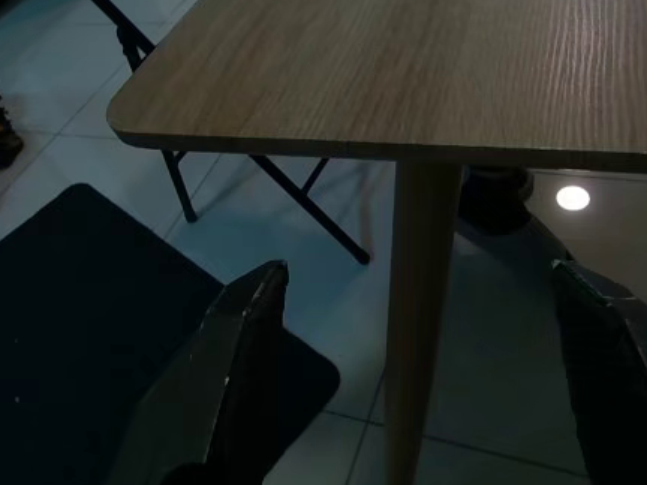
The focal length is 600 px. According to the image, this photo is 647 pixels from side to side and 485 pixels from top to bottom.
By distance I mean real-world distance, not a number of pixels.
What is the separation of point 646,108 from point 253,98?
17.3 cm

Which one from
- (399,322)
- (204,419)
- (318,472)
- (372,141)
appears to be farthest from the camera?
(318,472)

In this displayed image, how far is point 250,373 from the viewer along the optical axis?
83mm

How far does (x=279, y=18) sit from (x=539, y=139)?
0.583 feet

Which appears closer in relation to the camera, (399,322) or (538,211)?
(399,322)

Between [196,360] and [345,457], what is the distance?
2.846 feet

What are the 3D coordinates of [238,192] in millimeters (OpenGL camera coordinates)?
(-180, 109, -1316)

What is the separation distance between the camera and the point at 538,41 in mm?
262

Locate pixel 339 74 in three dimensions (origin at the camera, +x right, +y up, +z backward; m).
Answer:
(0.008, 0.080, -0.284)

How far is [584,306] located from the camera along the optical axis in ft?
0.299

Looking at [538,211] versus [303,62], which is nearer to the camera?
[303,62]

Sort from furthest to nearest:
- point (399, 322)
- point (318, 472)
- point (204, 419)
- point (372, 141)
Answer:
point (318, 472), point (399, 322), point (372, 141), point (204, 419)

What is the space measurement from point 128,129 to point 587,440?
0.265 meters

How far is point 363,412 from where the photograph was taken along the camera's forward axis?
0.926 metres

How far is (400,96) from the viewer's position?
0.857 ft

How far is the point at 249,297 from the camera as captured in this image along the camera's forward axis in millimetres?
93

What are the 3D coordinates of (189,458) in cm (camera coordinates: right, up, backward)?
(-1.4, -2.3, -6.7)

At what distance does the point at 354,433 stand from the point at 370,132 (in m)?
0.741

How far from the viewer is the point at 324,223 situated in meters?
1.060

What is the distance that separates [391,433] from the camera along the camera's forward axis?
608 millimetres

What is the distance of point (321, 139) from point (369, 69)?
50mm

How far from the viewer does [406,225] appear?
42.3 cm

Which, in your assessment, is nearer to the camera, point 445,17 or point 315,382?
point 445,17
